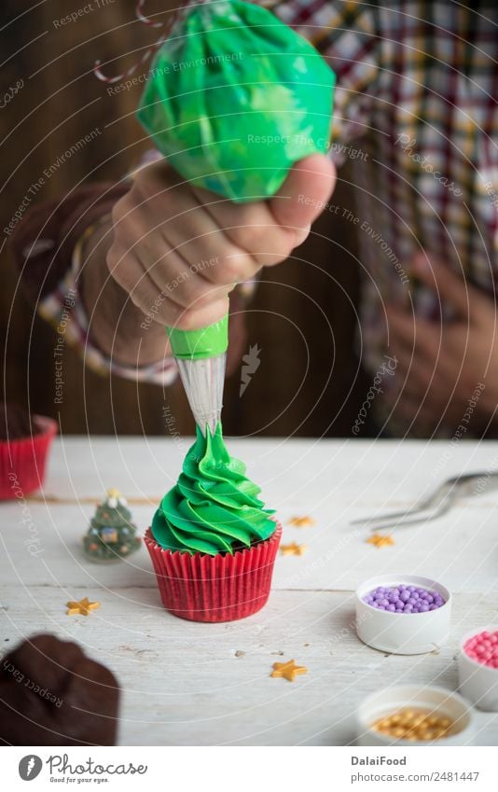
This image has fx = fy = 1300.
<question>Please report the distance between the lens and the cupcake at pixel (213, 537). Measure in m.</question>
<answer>0.659 m</answer>
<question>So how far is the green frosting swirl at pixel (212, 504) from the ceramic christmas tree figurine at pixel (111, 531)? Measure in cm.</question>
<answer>9.2 cm</answer>
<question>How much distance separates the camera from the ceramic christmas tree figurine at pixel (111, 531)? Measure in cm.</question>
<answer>73.0 cm</answer>
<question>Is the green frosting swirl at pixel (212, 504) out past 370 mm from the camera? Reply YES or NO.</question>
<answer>YES</answer>
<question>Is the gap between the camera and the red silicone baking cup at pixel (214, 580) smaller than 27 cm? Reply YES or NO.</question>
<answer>NO</answer>
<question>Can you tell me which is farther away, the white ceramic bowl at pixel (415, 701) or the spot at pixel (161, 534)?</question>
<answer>the spot at pixel (161, 534)</answer>
